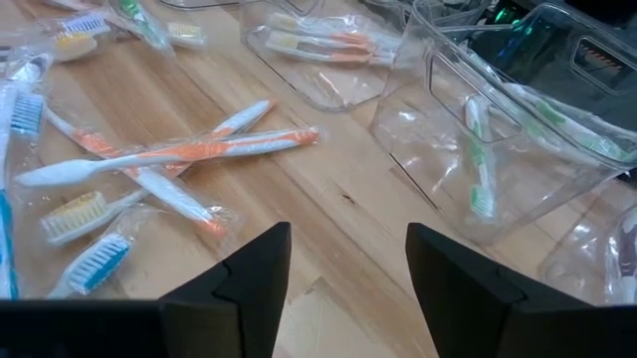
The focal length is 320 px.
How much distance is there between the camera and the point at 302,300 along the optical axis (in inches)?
7.13

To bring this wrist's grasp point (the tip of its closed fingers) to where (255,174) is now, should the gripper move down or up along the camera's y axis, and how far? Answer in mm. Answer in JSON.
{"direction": "up", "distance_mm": 23}

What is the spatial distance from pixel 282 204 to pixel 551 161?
16.4 cm

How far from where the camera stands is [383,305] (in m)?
0.192

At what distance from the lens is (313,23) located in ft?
1.095

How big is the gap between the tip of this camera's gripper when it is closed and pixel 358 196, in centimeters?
13.4

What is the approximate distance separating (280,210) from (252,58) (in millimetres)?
177

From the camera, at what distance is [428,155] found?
25.9cm

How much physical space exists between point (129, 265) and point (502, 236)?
24.7 cm

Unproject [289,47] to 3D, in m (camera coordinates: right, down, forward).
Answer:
(-0.029, -0.134, 0.324)

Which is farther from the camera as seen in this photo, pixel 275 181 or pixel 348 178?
pixel 348 178

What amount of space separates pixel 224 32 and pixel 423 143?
0.759 feet

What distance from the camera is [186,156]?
20.5 centimetres

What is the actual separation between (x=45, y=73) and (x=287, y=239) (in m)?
0.213

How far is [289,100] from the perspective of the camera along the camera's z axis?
29.0 cm

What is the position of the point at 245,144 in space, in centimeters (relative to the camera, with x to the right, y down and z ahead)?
(-5.2, -2.6, 22.9)

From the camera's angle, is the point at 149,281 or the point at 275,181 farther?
the point at 275,181

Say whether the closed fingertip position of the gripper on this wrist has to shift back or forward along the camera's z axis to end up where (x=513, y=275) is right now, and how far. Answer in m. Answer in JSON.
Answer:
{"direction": "back", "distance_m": 0.041}

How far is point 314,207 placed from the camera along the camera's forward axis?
8.82 inches

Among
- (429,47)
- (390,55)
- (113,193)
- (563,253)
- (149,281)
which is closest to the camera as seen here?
(149,281)

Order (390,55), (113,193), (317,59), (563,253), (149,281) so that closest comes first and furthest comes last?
(149,281) < (113,193) < (563,253) < (317,59) < (390,55)

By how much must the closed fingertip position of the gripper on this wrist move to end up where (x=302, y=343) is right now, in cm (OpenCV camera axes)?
(-1.9, 6.6, 5.8)

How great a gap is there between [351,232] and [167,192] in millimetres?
118

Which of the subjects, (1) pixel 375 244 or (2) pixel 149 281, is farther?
(1) pixel 375 244

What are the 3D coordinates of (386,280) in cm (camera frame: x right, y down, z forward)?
(4.3, 6.3, 20.3)

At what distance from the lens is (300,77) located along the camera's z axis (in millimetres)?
318

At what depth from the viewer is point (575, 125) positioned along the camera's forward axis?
24.4 centimetres
